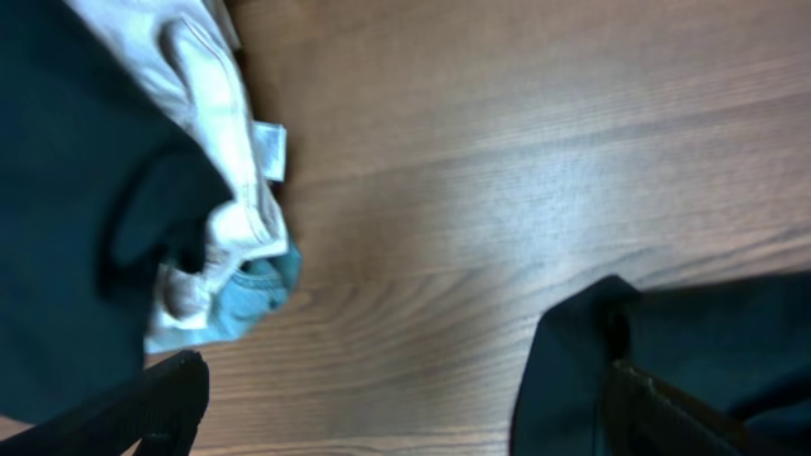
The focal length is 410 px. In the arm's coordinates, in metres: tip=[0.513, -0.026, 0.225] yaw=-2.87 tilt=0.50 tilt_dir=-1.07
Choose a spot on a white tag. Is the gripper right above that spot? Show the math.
White tag: at (269, 132)
Going straight down, the gripper lands at: (441, 281)
Gap right in the image ≈ -0.115 m
Gap up in the image ≈ 0.106 m
Image right, in the arm's axes = (cos(yaw), sin(yaw)) = (cos(-2.87), sin(-2.87)) = (-0.963, -0.268)
Image up, in the arm's axes = (-sin(yaw), cos(yaw)) = (0.268, -0.963)
Move = gap right × image right + gap up × image up = -0.115 × (-0.963, -0.268) + 0.106 × (0.268, -0.963) = (0.139, -0.071) m
Goal = tip + move = (0.513, -0.026) + (0.139, -0.071) = (0.652, -0.097) m
Length of the move = √(0.139² + (-0.071)²) = 0.156 m
Lined up (within 0.02 m)? 0.156 ≥ 0.02, so no
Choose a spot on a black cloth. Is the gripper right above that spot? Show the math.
Black cloth: at (114, 188)
Going straight down, the gripper lands at: (441, 281)
Gap right in the image ≈ -0.162 m
Gap up in the image ≈ 0.058 m
Image right, in the arm's axes = (cos(yaw), sin(yaw)) = (cos(-2.87), sin(-2.87)) = (-0.963, -0.268)
Image up, in the arm's axes = (-sin(yaw), cos(yaw)) = (0.268, -0.963)
Move = gap right × image right + gap up × image up = -0.162 × (-0.963, -0.268) + 0.058 × (0.268, -0.963) = (0.172, -0.012) m
Goal = tip + move = (0.513, -0.026) + (0.172, -0.012) = (0.685, -0.038) m
Length of the move = √(0.172² + (-0.012)²) = 0.172 m
Lined up (within 0.02 m)? 0.172 ≥ 0.02, so no
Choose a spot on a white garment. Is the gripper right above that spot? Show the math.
White garment: at (161, 36)
Going straight down, the gripper lands at: (441, 281)
Gap right in the image ≈ -0.167 m
Gap up in the image ≈ 0.156 m
Image right, in the arm's axes = (cos(yaw), sin(yaw)) = (cos(-2.87), sin(-2.87)) = (-0.963, -0.268)
Image up, in the arm's axes = (-sin(yaw), cos(yaw)) = (0.268, -0.963)
Move = gap right × image right + gap up × image up = -0.167 × (-0.963, -0.268) + 0.156 × (0.268, -0.963) = (0.203, -0.105) m
Goal = tip + move = (0.513, -0.026) + (0.203, -0.105) = (0.716, -0.131) m
Length of the move = √(0.203² + (-0.105)²) = 0.229 m
Lined up (within 0.02 m)? 0.229 ≥ 0.02, so no
